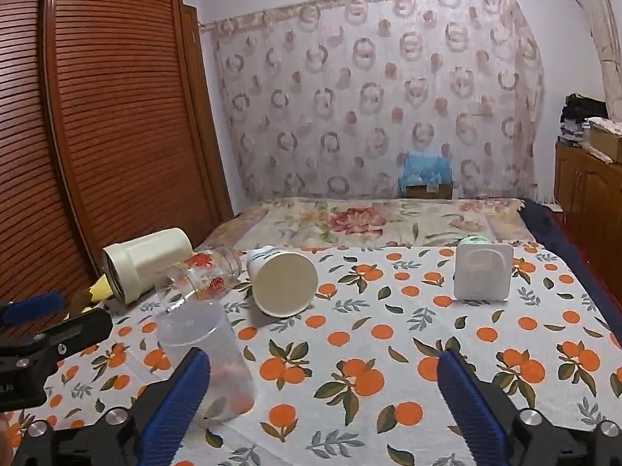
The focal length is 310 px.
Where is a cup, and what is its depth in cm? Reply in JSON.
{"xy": [284, 280], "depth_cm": 32.2}
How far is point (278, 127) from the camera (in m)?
2.144
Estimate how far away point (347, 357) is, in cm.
26.8
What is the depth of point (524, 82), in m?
1.493
